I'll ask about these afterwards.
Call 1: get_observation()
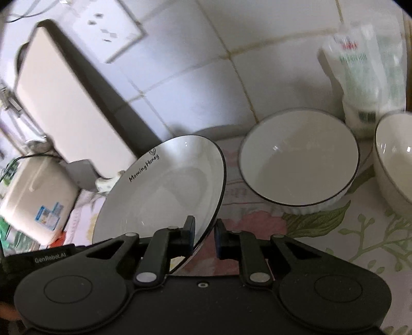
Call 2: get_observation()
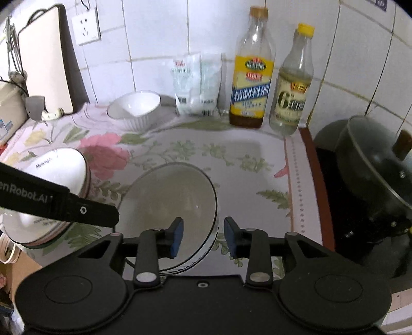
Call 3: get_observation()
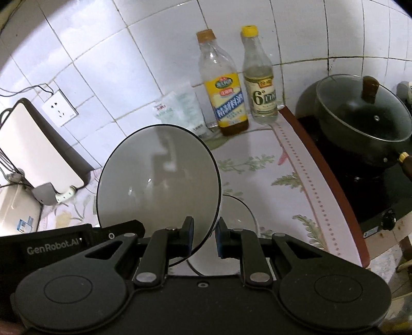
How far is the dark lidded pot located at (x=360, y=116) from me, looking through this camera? Approximately 35.4 cm.
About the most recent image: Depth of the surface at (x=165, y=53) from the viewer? I'd estimate 34.4 cm.
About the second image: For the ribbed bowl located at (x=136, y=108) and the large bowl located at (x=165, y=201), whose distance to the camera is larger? the ribbed bowl
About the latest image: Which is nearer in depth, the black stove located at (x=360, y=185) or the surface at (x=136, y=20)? The surface at (x=136, y=20) is nearer the lens.
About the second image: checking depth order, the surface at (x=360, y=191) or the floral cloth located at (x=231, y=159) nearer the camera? Looks like the surface at (x=360, y=191).
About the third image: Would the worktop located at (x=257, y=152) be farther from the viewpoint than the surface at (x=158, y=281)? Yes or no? yes
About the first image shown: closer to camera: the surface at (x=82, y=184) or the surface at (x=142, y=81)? That's the surface at (x=142, y=81).
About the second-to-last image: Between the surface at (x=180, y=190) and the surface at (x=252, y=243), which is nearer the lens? The surface at (x=252, y=243) is in front.
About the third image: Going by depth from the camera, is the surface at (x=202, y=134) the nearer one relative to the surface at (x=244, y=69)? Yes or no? no
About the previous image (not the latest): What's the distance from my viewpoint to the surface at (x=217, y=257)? Maybe 23.3 cm.
